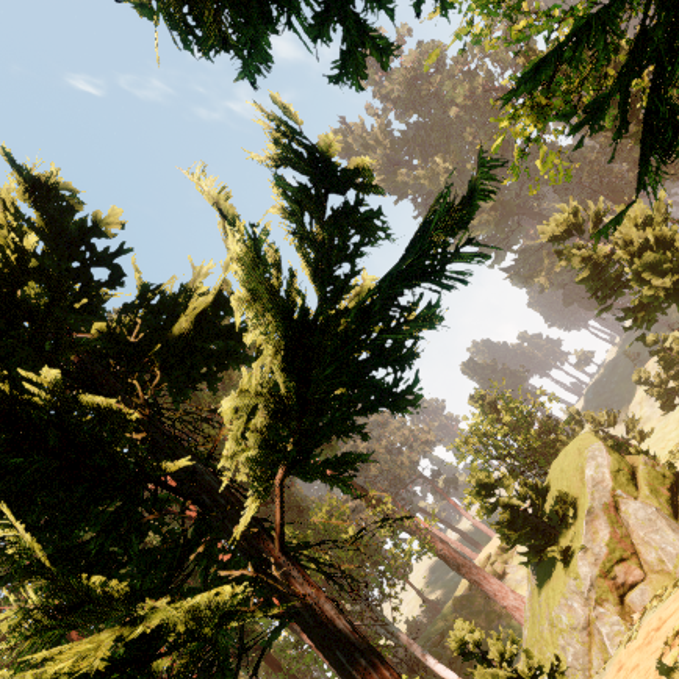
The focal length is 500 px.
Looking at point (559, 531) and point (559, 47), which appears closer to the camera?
point (559, 47)

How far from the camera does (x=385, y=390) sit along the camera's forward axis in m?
4.42

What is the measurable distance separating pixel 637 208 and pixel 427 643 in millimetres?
38441

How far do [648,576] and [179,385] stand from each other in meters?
14.1

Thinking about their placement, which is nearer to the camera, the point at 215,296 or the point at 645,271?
the point at 215,296

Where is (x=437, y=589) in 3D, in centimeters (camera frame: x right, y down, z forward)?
(1564, 3967, 7419)

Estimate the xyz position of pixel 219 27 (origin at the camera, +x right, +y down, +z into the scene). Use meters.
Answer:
(-0.45, -1.20, 2.17)

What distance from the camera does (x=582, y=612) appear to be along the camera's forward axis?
13370 millimetres

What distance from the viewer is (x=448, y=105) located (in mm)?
71065

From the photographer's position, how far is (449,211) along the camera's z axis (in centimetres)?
365

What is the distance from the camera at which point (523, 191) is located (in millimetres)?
76201

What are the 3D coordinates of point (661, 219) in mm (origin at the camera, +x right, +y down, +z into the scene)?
(16104, -5911, 24241)

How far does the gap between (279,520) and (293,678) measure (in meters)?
34.0

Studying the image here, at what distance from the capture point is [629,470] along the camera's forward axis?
15634 millimetres

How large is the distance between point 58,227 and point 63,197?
22.3 inches

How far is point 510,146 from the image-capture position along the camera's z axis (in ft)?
228

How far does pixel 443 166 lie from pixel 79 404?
253 ft

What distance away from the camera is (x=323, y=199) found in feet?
12.2

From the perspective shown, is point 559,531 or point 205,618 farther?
point 559,531

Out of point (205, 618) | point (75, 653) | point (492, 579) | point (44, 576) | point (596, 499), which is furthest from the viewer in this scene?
point (492, 579)

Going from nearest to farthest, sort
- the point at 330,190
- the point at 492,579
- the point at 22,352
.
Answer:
the point at 330,190 < the point at 22,352 < the point at 492,579

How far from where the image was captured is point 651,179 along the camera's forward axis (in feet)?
10.1

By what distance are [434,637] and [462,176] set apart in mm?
62631
